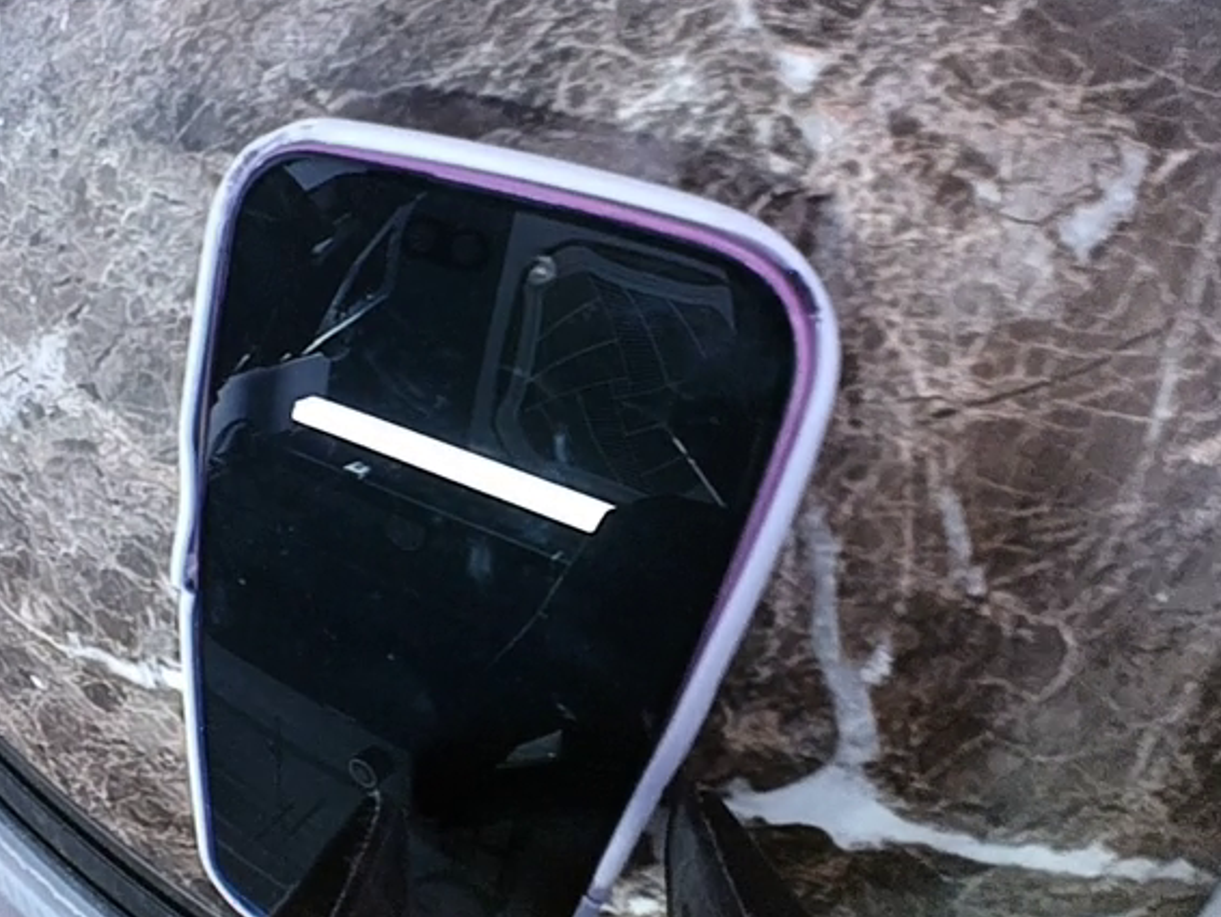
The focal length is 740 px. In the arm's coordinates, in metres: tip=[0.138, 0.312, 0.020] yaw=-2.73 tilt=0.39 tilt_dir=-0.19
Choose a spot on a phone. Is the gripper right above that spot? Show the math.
Phone: at (510, 395)
Where the gripper would land: (539, 828)
Gap right in the picture ≈ -0.002 m
Gap up in the picture ≈ 0.060 m
Picture right, in the arm's axes = (cos(yaw), sin(yaw)) = (cos(-2.73), sin(-2.73)) = (-0.916, -0.400)
Picture up, in the arm's axes = (-sin(yaw), cos(yaw)) = (0.400, -0.916)
Move = gap right · picture right + gap up · picture up = -0.002 · (-0.916, -0.400) + 0.060 · (0.400, -0.916) = (0.026, -0.054) m
Goal = tip + move = (0.138, 0.312) + (0.026, -0.054) = (0.164, 0.258) m
Length of the move = √(0.026² + (-0.054)²) = 0.060 m
Lined up (within 0.02 m)? 0.060 ≥ 0.02, so no
